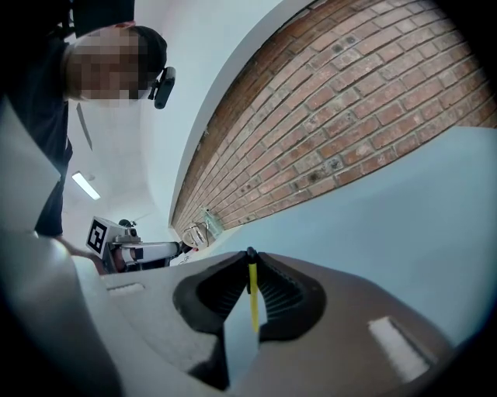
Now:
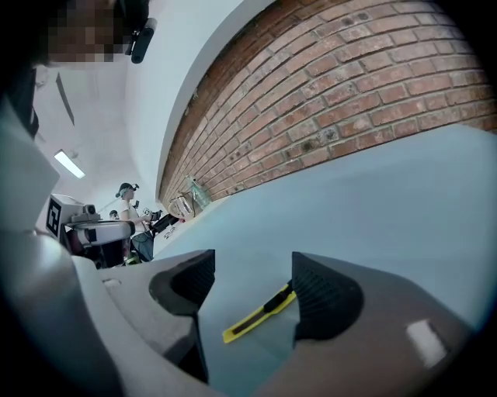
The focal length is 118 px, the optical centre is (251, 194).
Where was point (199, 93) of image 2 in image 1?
[210, 130]
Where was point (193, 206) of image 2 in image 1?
[207, 236]
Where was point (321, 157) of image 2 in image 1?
[328, 186]
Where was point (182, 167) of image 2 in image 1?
[196, 197]
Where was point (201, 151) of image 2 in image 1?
[213, 183]
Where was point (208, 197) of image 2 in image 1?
[221, 226]
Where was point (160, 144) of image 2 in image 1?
[174, 176]
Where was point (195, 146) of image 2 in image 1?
[207, 179]
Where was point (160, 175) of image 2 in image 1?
[174, 203]
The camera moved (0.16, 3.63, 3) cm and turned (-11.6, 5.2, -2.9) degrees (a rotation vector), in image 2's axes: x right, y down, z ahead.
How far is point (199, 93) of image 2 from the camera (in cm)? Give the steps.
In image 1: (210, 130)
Lens distortion: too large to triangulate
Estimated depth ≈ 52.4 cm
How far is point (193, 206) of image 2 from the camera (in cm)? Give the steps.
In image 1: (207, 236)
Lens distortion: small
Without the rotation = (207, 236) rotated by (11.6, -5.2, 2.9) degrees = (195, 209)
Parallax in y = 209 - 206 = 3 px, too small to triangulate
Estimated depth ≈ 81.3 cm
